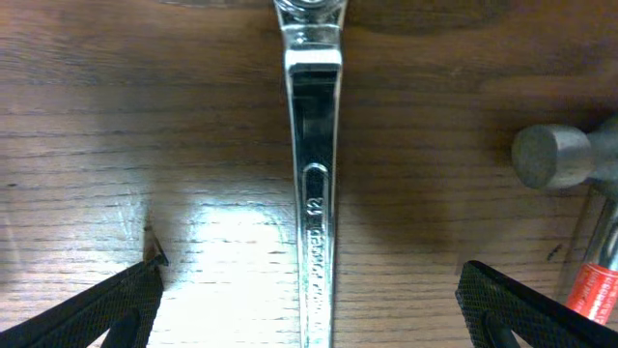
Query: To find the steel wrench at column 314, row 145 in the image after spotting the hammer at column 554, row 159, should I look left or right?
Result: left
Query: Is it wrong to say that the hammer at column 554, row 159 sits right of the steel wrench at column 314, row 145 from the camera's point of view?
Result: no
